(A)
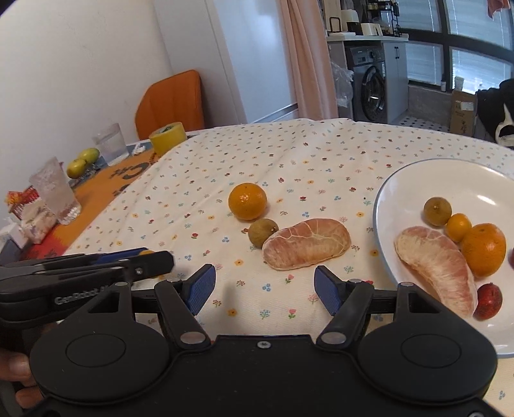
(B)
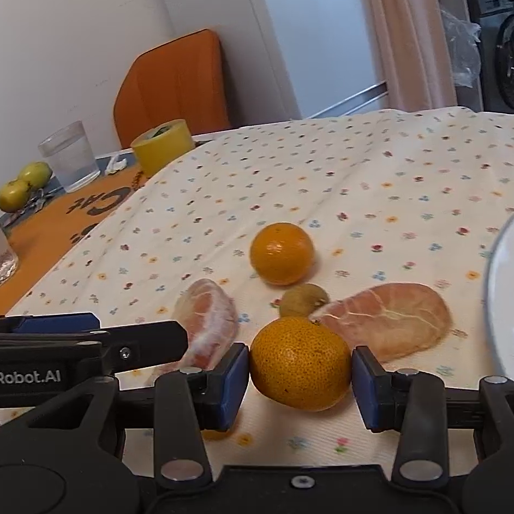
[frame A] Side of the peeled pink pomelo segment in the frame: right.
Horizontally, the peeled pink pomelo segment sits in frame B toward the right.
